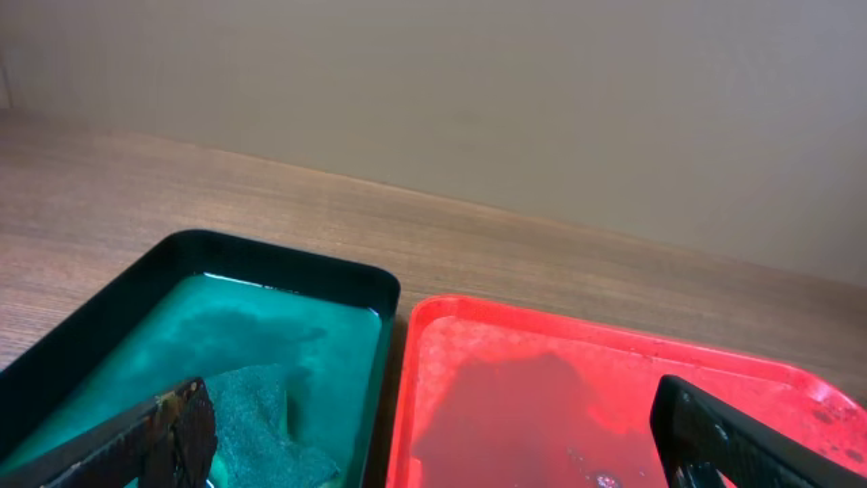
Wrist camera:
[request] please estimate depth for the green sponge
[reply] roughly 22.2 cm
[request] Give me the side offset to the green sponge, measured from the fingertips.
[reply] 8.8 cm to the left
